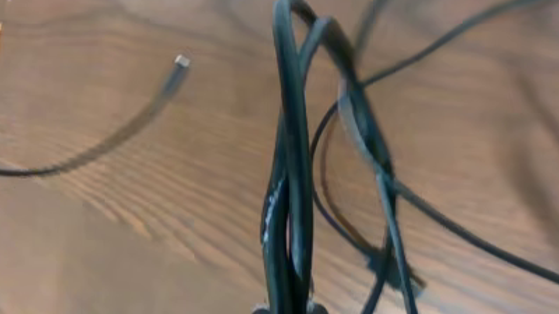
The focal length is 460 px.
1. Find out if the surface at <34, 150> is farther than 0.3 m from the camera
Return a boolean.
true
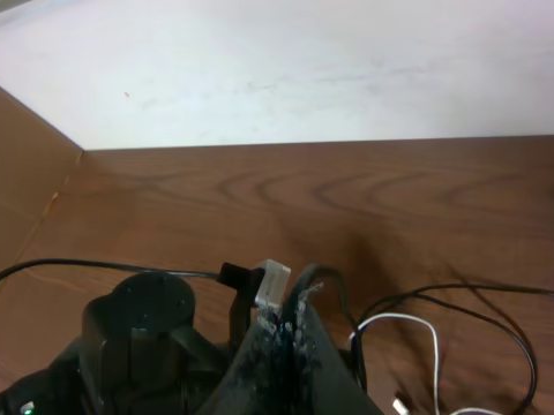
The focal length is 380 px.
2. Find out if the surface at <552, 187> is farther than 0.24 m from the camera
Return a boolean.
true
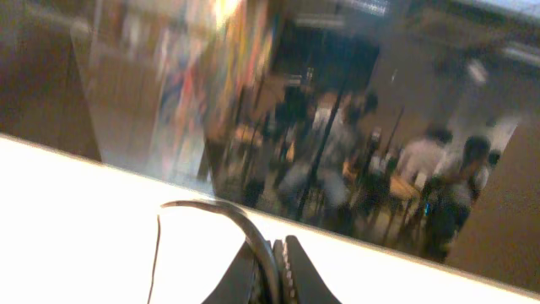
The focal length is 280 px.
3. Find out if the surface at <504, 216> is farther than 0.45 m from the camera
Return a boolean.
true
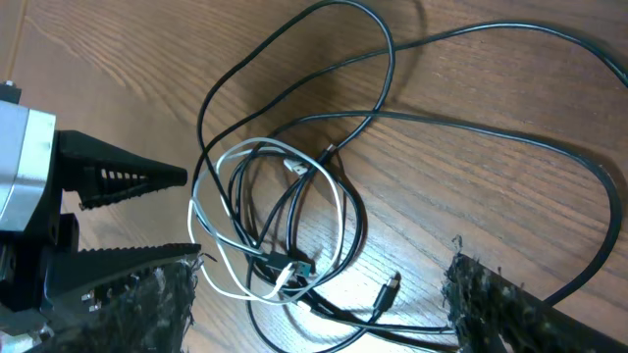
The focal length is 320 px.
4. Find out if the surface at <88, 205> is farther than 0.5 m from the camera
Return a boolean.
false
